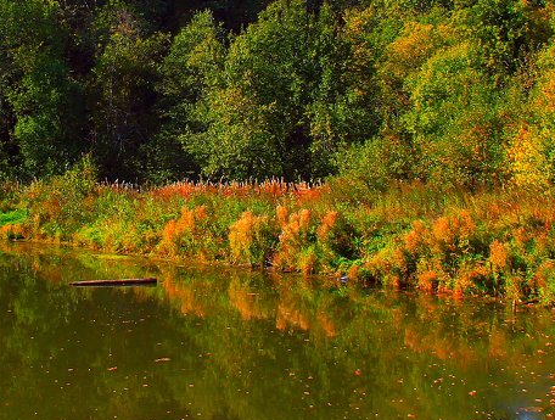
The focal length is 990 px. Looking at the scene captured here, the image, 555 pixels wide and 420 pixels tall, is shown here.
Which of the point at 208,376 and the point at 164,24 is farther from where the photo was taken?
the point at 164,24

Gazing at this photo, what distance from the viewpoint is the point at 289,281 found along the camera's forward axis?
21.4 metres

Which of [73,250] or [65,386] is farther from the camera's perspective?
[73,250]

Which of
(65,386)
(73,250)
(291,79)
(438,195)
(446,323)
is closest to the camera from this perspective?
(65,386)

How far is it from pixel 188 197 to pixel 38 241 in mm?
5718

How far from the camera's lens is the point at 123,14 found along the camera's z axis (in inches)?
1743

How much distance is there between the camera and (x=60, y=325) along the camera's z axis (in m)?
16.0

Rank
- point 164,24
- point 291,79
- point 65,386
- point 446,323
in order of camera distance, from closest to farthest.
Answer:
point 65,386
point 446,323
point 291,79
point 164,24

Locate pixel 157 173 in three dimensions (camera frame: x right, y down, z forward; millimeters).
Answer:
(-4464, -1361, 36639)

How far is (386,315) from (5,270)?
33.8 feet

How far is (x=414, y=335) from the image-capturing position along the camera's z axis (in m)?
15.4

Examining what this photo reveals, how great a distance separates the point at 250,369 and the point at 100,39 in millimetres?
32930

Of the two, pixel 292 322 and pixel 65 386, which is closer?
pixel 65 386

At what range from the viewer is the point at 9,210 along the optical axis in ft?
107

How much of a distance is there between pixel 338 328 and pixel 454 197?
5969 mm

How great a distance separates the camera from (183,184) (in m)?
29.4

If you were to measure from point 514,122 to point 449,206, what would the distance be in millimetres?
6005

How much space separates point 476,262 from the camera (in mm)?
18898

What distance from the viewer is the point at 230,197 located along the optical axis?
26601mm

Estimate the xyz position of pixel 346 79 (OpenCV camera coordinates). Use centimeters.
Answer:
(245, -468, 3570)

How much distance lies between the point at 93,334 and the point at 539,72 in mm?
17989

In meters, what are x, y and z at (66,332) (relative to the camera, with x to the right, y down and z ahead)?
(-3.30, 1.92, 15.34)

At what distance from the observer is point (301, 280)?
70.7 ft
